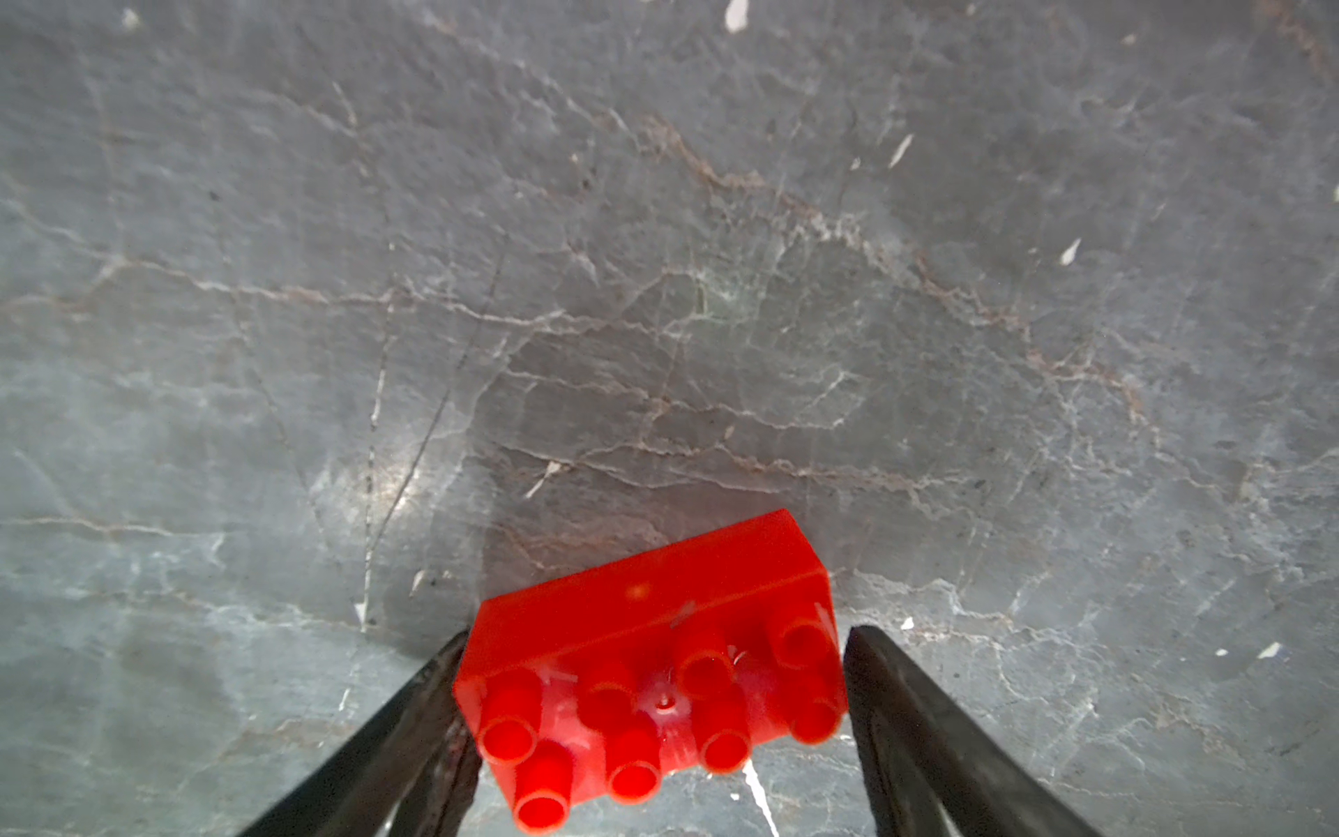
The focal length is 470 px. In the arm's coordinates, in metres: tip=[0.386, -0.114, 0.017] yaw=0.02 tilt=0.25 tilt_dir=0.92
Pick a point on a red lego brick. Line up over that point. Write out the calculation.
Red lego brick: at (646, 602)
Where the gripper would land: (669, 669)
Error right in the picture ≈ -0.006 m
Error up in the picture ≈ 0.023 m
Picture right, in the arm's axes = (cos(yaw), sin(yaw)) = (cos(0.02), sin(0.02)) = (1.000, 0.020)
Picture up, in the arm's axes = (-sin(yaw), cos(yaw)) = (-0.020, 1.000)
Move = error right * picture right + error up * picture up = -0.006 * (1.000, 0.020) + 0.023 * (-0.020, 1.000) = (-0.006, 0.023) m
New position = tip + move = (0.386, -0.114) + (-0.006, 0.023) = (0.380, -0.091) m
Distance to move = sqrt((-0.006)^2 + 0.023^2) = 0.024 m
Lined up before the move (within 0.02 m)? 0.024 >= 0.02, so no
